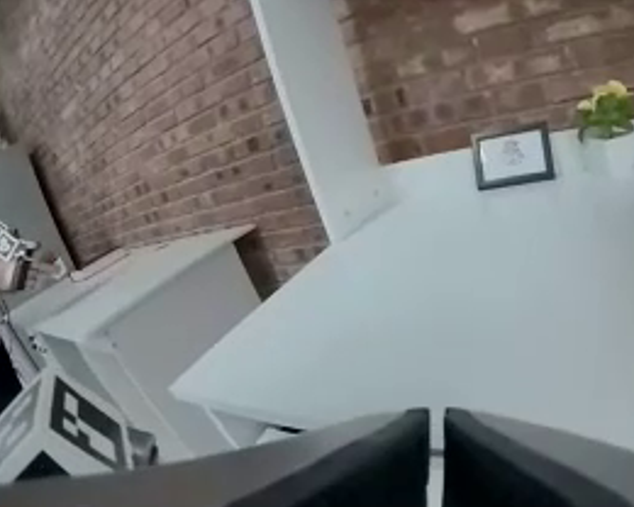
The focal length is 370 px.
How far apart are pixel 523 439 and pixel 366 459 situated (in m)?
0.039

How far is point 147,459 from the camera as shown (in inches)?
8.85

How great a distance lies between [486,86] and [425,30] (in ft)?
0.590

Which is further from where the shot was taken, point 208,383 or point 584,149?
point 584,149

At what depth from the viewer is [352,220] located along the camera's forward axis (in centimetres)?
70.3

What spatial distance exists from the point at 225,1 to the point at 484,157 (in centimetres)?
82.3

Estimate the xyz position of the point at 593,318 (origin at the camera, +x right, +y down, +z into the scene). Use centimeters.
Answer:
(22.1, 5.8, 24.2)

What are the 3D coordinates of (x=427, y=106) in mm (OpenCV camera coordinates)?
(232, -329, 750)

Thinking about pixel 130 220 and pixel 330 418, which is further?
pixel 130 220

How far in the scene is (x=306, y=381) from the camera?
1.111ft

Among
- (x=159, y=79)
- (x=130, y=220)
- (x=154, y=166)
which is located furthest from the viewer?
(x=130, y=220)

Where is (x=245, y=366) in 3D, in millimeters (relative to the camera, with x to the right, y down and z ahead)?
(-79, 120, 403)

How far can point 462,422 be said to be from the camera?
92 millimetres

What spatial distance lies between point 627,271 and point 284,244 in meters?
1.016

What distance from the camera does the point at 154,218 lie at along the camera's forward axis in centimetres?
154.8

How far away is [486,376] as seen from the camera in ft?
0.812

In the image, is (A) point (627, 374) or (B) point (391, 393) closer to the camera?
(A) point (627, 374)

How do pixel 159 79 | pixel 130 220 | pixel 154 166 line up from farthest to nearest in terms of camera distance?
pixel 130 220, pixel 154 166, pixel 159 79

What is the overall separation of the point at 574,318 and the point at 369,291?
24.7 cm

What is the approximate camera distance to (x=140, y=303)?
0.932m

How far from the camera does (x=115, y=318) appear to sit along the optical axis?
2.892ft

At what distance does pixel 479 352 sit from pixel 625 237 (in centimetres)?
23.4

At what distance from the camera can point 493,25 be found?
59.4 cm
